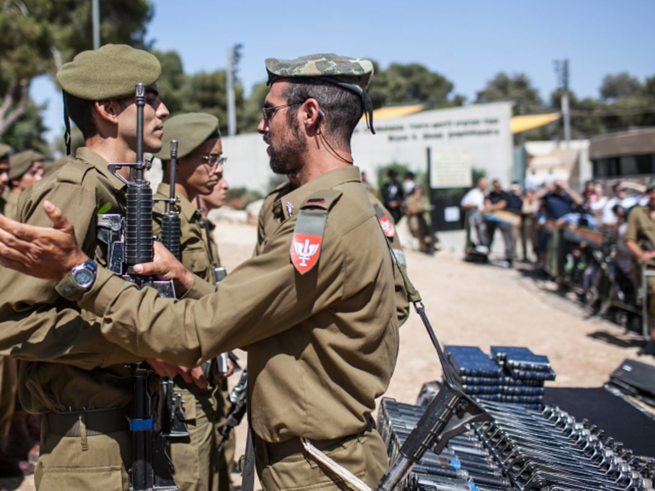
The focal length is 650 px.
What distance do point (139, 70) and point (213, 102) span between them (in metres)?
41.1

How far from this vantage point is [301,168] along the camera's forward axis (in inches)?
91.2

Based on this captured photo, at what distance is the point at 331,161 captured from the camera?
7.48 feet

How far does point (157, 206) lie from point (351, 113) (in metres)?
2.06

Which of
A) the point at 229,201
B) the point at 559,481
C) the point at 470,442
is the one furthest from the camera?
the point at 229,201

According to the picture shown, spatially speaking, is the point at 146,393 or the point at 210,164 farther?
the point at 210,164

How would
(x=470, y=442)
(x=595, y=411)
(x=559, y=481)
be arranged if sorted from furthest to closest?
(x=595, y=411) > (x=470, y=442) > (x=559, y=481)

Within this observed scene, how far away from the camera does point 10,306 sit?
2125 mm

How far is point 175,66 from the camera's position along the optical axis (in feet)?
170

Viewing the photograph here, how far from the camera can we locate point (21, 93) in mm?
28373

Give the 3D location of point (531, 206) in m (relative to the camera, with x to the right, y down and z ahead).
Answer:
(4.92, -0.94, 15.59)

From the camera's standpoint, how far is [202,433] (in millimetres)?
3419

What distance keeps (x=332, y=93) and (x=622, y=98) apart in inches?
3114

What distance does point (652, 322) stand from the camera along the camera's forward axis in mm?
8408

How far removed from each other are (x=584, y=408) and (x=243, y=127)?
145 ft

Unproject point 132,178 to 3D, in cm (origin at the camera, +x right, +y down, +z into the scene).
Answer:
(-67, -23, 224)

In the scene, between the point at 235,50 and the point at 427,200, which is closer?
the point at 427,200

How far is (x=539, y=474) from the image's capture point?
2922 mm

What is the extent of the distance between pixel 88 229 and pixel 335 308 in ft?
2.94

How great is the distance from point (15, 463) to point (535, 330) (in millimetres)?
7300

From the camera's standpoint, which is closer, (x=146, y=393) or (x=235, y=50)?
(x=146, y=393)

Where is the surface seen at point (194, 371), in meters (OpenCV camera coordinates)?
(-0.55, 0.52, 2.68)

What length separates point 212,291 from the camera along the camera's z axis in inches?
98.0
